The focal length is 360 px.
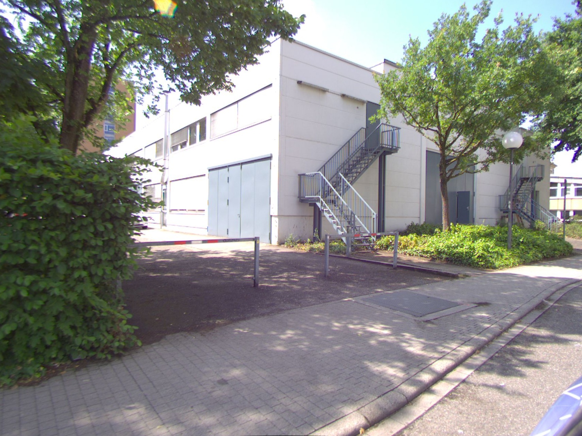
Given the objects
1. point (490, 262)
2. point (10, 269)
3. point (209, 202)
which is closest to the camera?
point (10, 269)

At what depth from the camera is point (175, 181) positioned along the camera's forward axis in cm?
2300

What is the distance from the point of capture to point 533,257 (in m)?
11.4

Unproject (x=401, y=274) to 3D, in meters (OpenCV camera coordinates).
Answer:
(2.56, 1.25, 8.43)

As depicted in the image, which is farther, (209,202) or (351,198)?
(209,202)

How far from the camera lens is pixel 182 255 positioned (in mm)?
10668

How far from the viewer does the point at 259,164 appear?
48.8 feet

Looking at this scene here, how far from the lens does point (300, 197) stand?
14.2m

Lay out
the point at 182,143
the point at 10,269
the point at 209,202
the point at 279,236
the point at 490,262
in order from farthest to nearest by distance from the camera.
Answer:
the point at 182,143
the point at 209,202
the point at 279,236
the point at 490,262
the point at 10,269

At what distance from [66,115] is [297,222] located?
918cm

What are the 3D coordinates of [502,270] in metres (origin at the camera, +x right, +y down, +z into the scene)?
(5.46, 1.30, 9.42)

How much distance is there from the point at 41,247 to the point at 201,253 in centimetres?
808

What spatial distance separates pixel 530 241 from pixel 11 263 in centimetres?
1374

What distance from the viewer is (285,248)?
41.9 feet

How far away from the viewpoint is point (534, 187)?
25.9 metres

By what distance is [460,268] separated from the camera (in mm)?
9621

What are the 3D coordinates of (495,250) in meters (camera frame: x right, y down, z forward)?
(5.87, 0.89, 10.49)

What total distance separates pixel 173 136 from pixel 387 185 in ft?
47.0

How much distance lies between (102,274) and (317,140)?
10066 millimetres

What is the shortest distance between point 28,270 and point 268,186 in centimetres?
1135

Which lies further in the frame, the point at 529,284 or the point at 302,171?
the point at 302,171

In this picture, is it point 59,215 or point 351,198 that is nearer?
point 59,215

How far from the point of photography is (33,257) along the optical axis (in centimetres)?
317
